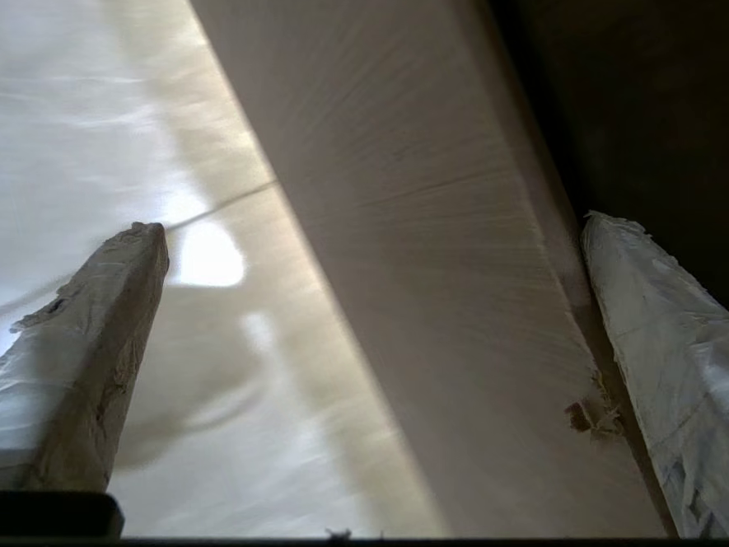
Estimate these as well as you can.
The scene depth at the spot at [245, 437] is 0.517 metres.
The scene depth at the spot at [155, 95] is 0.461 metres.
The camera is separated from the spot at [310, 282] by 0.510 metres.
The spot at [29, 130] appears at a camera distance of 0.447 metres.
In this image, the depth of the spot at [170, 370] is roughly 0.496 metres.
The z-distance from the camera to the spot at [224, 329] is 0.500 metres.
